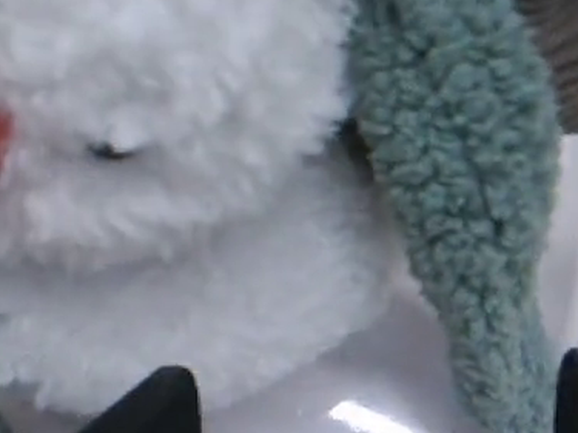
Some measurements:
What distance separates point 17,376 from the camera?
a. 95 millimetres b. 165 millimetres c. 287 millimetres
b. 165 millimetres
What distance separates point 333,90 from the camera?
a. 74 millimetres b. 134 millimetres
b. 134 millimetres
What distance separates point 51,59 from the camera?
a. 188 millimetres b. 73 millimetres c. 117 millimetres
c. 117 millimetres
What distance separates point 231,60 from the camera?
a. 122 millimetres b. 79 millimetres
a. 122 millimetres
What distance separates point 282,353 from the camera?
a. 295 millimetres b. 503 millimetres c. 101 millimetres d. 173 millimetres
d. 173 millimetres
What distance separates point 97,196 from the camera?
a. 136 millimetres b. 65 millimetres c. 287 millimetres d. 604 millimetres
a. 136 millimetres
